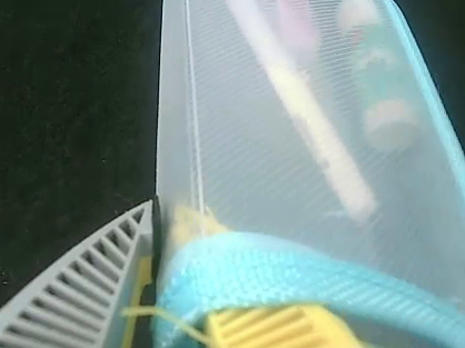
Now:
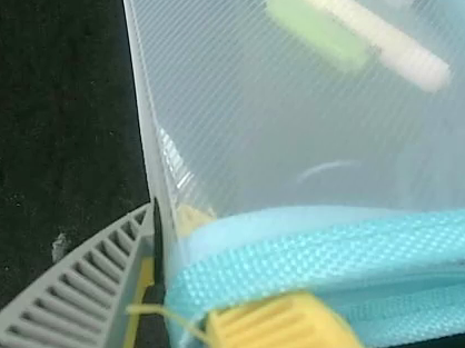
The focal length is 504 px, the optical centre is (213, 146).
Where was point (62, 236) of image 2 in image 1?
hidden
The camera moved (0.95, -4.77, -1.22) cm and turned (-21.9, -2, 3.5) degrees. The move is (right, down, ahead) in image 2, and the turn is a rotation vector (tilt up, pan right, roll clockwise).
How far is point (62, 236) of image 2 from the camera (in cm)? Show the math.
In image 1: hidden, so can't triangulate
Depth by eye ≈ 22.5 cm
